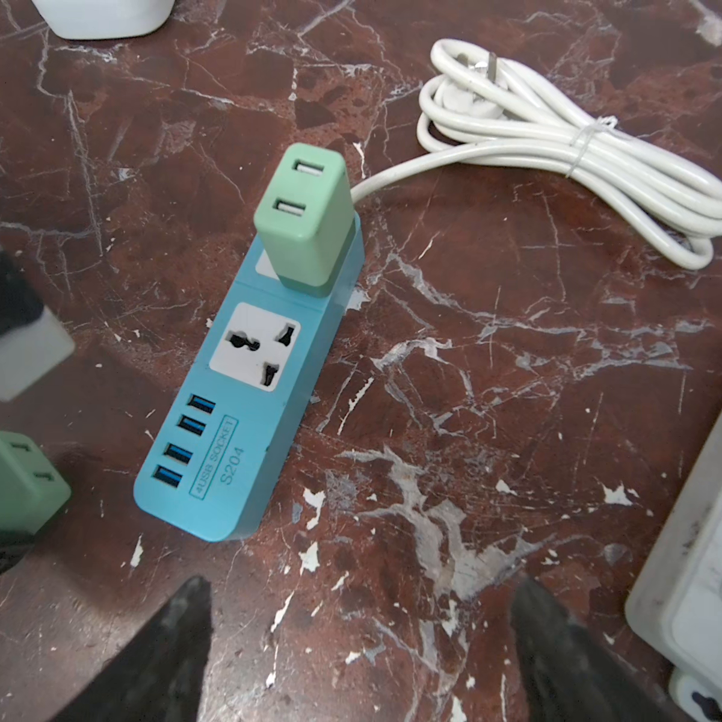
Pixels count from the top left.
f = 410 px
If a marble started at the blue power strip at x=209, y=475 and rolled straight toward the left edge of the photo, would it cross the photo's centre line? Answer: No.
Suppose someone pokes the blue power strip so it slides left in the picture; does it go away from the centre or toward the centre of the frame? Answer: Away from the centre.
